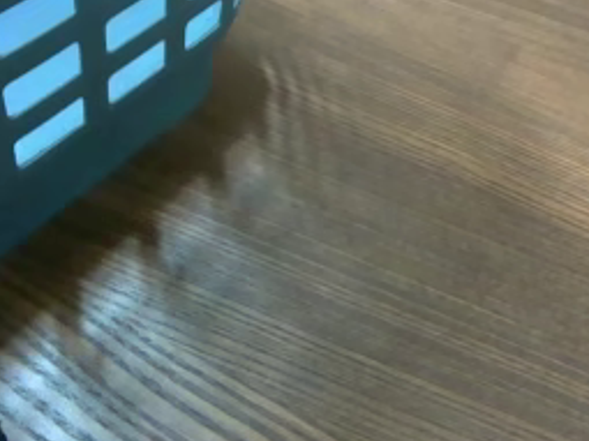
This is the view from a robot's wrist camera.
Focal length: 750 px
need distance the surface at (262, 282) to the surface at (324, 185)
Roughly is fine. 5 centimeters.
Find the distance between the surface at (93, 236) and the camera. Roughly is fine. 28 centimeters.
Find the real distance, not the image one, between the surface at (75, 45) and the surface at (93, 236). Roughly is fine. 7 centimeters.
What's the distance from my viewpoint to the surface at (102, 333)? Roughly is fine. 25 centimeters.
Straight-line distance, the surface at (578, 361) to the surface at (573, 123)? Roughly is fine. 12 centimeters.
